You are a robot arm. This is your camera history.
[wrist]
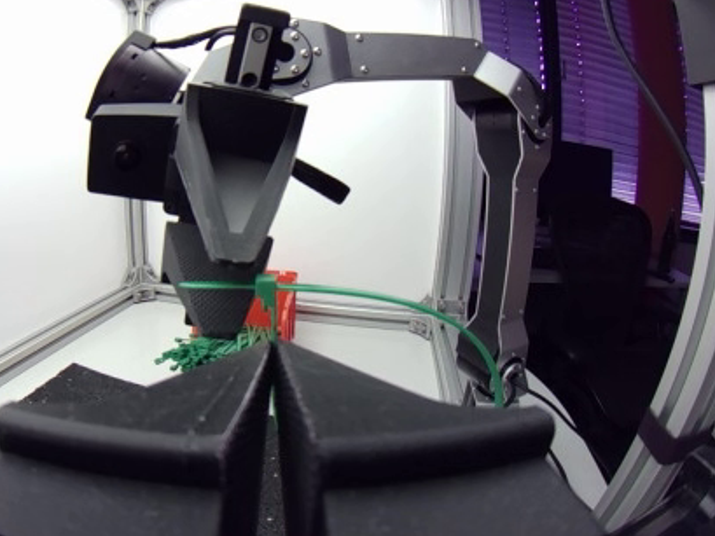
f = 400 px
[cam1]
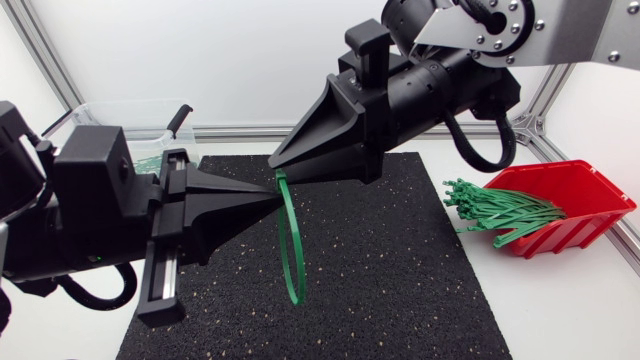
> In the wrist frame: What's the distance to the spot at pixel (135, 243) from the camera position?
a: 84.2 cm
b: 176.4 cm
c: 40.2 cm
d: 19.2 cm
a
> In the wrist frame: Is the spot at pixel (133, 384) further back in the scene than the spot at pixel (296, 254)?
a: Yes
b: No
b
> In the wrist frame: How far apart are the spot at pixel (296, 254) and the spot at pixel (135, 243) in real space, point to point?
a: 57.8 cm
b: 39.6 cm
b
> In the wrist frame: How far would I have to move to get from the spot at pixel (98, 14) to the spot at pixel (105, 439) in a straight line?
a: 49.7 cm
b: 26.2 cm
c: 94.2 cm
c
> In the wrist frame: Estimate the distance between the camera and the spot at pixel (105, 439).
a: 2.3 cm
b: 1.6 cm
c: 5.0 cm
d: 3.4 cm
d
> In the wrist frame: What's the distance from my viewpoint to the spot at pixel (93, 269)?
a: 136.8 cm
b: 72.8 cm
b
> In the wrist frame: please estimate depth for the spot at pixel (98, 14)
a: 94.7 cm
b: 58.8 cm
b
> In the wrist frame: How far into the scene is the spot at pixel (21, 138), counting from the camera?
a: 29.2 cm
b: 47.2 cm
b
